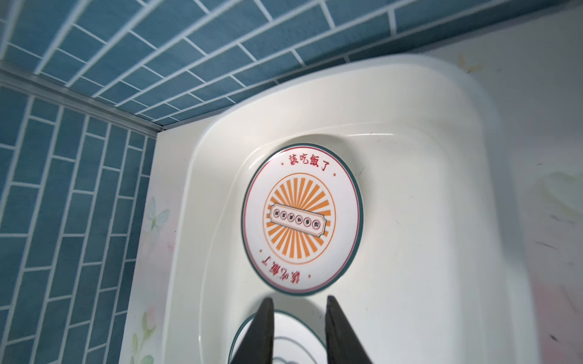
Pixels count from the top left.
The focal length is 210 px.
Operator check: the sunburst plate @ [303, 217] left or right of TCP?
A) right
B) left
A
Please report the distance between the lens and the sunburst plate @ [303, 217].
A) 27.2 cm
B) 8.0 cm
C) 50.3 cm
D) 14.8 cm
A
